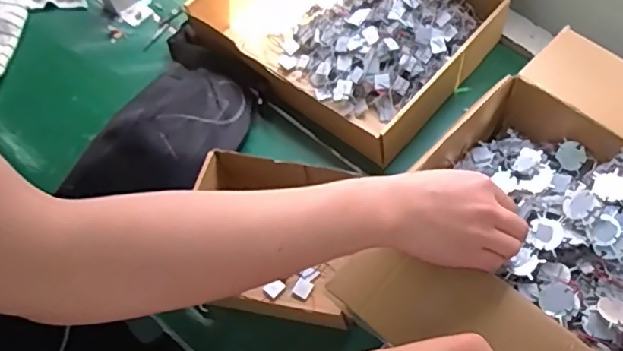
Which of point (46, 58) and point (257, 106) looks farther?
point (46, 58)

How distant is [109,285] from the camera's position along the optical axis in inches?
14.74

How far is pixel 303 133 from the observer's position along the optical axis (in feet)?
2.761

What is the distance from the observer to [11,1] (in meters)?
1.001

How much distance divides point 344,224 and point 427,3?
0.524 meters

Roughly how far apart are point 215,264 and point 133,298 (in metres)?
0.055

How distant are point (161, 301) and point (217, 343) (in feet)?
0.999

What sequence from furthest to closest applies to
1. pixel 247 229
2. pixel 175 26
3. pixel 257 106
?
pixel 175 26 → pixel 257 106 → pixel 247 229

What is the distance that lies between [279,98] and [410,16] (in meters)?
0.223

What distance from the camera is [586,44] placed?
644 millimetres

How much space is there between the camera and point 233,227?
39.1 centimetres

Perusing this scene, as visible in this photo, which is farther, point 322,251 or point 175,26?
point 175,26

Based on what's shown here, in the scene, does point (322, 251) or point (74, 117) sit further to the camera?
point (74, 117)

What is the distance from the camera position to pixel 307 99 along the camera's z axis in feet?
2.464

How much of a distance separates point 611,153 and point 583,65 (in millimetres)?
124

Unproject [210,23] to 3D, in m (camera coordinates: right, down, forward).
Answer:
(-0.137, -0.218, 0.890)

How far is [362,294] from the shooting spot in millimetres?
510

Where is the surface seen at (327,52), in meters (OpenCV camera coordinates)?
(0.031, -0.174, 0.830)

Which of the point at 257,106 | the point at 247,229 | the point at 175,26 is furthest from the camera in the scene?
the point at 175,26

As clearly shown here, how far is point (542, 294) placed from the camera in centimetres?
50.0

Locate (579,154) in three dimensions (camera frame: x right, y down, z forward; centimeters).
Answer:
(31.2, -2.6, 60.4)

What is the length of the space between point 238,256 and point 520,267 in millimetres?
282

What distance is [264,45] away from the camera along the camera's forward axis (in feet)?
2.970
